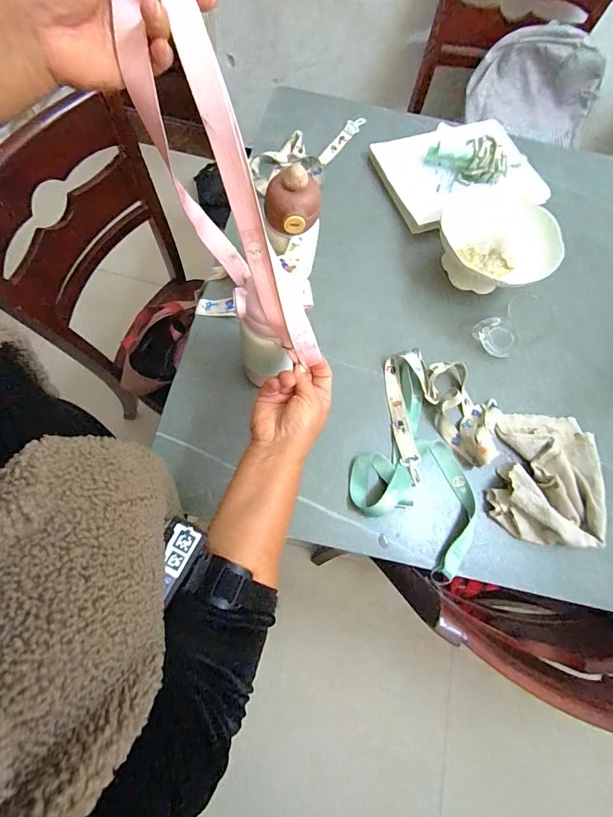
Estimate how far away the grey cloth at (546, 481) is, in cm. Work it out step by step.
Edges: (546, 416), (546, 545)
Real span ≈ 18.4 cm
Span in the image = 545 − 416 = 129 px
Focal length ≈ 380 px
Depth = focal length × real span / span in the image = 380 × 18.4 / 129 = 54.2 cm
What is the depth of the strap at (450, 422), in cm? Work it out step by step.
Edges: (417, 351), (417, 484)
Real span ≈ 19.9 cm
Span in the image = 484 − 351 = 133 px
Depth = focal length × real span / span in the image = 380 × 19.9 / 133 = 56.9 cm
